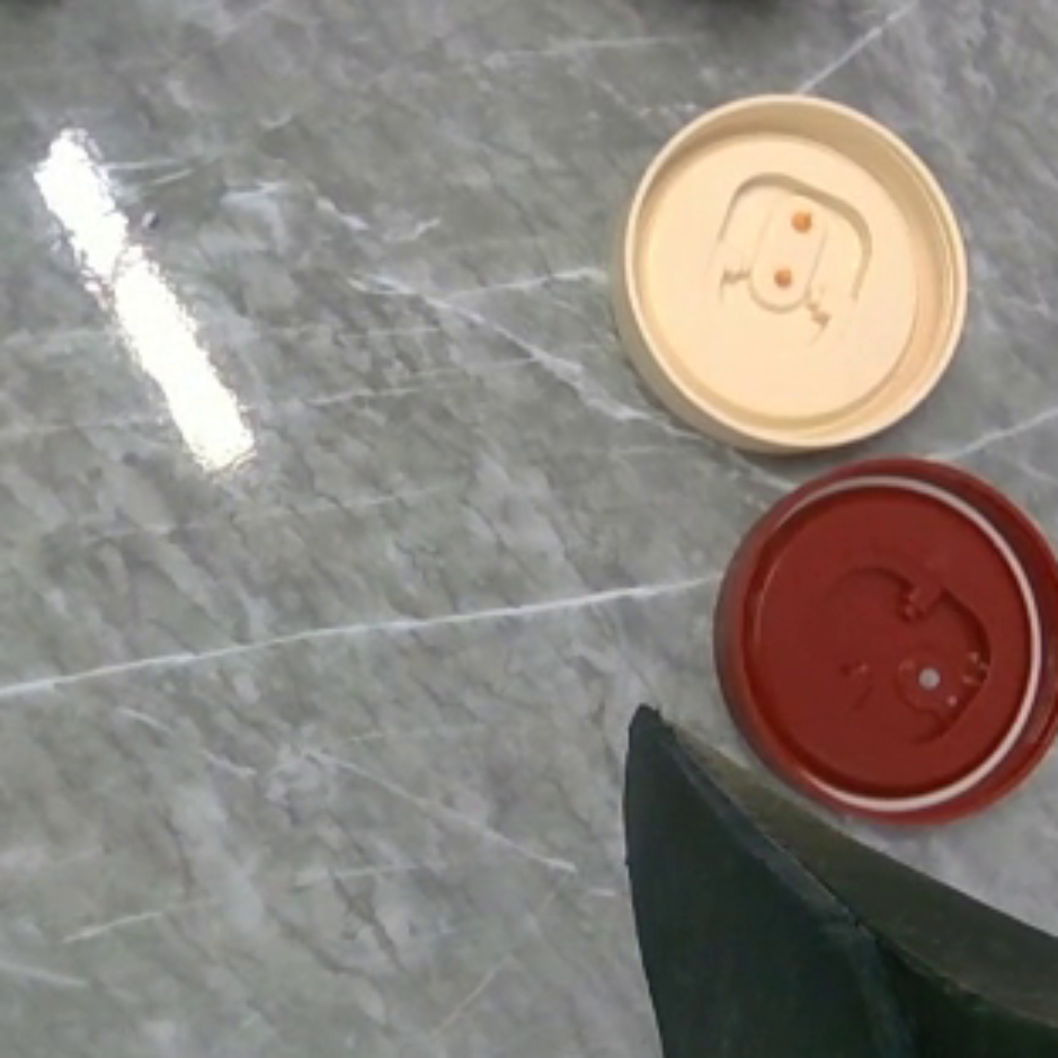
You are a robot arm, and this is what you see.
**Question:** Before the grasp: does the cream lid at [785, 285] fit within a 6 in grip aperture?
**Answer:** Yes.

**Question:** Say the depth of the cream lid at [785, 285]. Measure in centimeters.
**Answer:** Approx. 44.2 cm.

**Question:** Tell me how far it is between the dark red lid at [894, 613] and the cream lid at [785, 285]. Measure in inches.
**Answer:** Approx. 4.5 in.

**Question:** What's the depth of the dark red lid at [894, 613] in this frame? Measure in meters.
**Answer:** Approx. 0.437 m.

